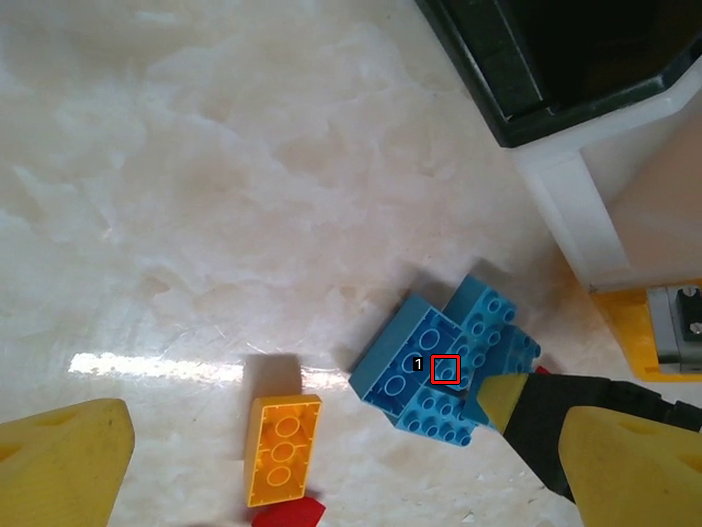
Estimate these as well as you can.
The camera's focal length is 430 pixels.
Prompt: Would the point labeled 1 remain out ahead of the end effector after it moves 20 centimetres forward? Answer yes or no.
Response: no

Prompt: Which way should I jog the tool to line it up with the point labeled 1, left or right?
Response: right

